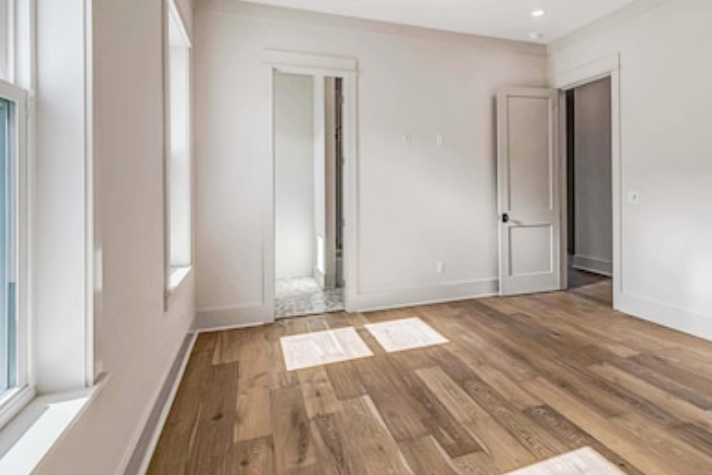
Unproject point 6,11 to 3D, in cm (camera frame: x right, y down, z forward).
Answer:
(-94, -64, 128)

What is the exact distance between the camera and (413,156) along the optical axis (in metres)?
4.36

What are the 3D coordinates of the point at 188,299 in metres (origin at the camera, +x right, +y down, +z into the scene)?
(-1.24, 0.44, 3.64)

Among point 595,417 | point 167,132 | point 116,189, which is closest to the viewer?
point 116,189

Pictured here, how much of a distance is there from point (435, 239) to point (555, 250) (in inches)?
58.9

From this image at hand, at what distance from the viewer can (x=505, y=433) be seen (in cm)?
218

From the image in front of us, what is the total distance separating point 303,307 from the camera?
466cm

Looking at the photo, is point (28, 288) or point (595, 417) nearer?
point (28, 288)

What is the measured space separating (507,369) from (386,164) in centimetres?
226

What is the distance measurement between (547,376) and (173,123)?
323 cm

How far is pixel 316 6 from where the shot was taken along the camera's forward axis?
3.82 meters

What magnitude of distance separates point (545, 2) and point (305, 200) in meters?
3.79

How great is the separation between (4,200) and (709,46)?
4.20 m

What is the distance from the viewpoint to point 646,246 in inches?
143

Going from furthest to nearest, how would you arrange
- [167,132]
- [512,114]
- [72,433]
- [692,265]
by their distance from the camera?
1. [512,114]
2. [692,265]
3. [167,132]
4. [72,433]

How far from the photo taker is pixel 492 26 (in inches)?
162

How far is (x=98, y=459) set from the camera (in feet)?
5.34

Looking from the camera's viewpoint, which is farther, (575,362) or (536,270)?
(536,270)

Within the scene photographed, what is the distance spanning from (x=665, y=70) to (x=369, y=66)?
266 centimetres

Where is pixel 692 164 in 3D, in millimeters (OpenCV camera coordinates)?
(2737, -601, 3112)

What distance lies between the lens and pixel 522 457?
1.99 m

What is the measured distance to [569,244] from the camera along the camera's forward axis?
247 inches

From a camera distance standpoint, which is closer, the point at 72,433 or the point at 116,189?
the point at 72,433
